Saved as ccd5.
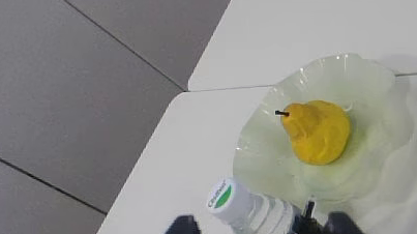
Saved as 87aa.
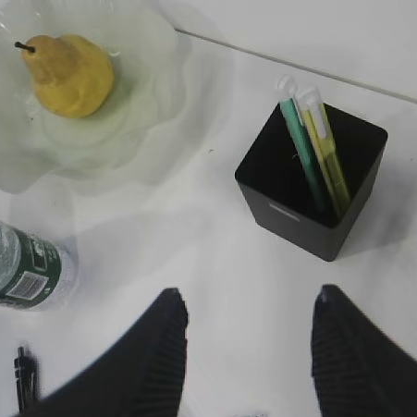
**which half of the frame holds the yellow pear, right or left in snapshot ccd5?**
right

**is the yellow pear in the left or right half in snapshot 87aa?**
left

